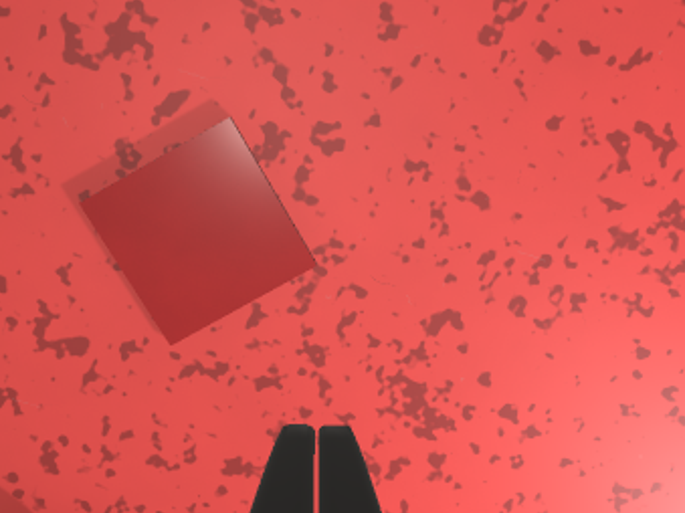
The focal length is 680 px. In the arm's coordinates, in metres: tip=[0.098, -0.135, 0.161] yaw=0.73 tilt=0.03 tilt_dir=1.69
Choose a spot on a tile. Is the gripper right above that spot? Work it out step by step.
Tile: pixel (199, 231)
Spot straight below the gripper: (311, 234)
Gap right in the image: about -0.047 m
Gap up in the image: about 0.002 m
Image right, in the arm's axes = (cos(yaw), sin(yaw)) = (cos(0.73), sin(0.73)) = (0.745, 0.667)
Image up, in the arm's axes = (-sin(yaw), cos(yaw)) = (-0.667, 0.745)
Move = gap right * image right + gap up * image up = -0.047 * (0.745, 0.667) + 0.002 * (-0.667, 0.745) = (-0.036, -0.030) m
Goal = tip + move = (0.098, -0.135) + (-0.036, -0.030) = (0.062, -0.165) m
Distance to move = sqrt((-0.036)^2 + (-0.030)^2) = 0.047 m
Lined up (within 0.02 m)? 0.047 >= 0.02, so no
